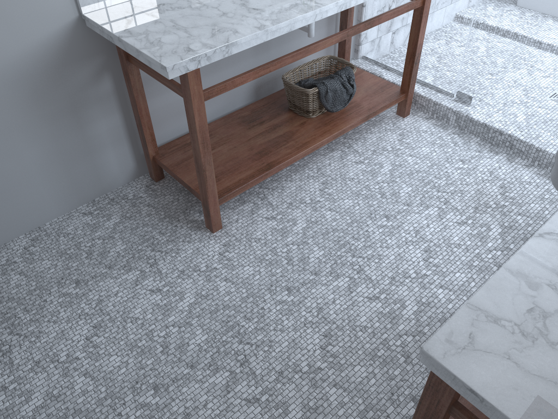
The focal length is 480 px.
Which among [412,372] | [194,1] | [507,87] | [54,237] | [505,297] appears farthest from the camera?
[507,87]

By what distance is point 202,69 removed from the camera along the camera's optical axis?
2473 mm

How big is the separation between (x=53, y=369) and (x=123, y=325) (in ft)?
0.93

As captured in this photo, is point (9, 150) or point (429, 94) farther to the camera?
point (429, 94)

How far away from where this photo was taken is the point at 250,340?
1.83m

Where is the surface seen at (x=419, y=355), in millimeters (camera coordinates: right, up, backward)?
(512, -534, -1765)

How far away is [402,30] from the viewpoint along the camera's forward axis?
5246 millimetres

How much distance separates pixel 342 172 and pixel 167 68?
1.22 m

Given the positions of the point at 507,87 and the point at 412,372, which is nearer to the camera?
the point at 412,372

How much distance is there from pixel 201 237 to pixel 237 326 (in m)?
0.52

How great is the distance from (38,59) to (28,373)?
3.93 feet

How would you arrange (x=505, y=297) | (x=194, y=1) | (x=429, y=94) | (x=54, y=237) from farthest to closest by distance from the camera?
(x=429, y=94), (x=54, y=237), (x=194, y=1), (x=505, y=297)

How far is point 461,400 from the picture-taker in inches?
58.0

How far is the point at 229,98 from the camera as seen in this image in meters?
2.70

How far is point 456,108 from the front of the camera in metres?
2.78

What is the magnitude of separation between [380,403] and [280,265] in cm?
70

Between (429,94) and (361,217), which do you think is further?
(429,94)

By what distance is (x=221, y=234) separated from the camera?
87.9 inches

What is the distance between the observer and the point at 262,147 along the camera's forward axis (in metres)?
2.45

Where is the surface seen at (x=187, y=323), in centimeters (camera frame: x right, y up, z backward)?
(-36, -44, -189)

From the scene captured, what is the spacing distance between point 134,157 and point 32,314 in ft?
2.97

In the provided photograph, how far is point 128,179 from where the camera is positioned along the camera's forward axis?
2.51 m

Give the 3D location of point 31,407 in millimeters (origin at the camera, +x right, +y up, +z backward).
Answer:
(-846, -676, -1654)
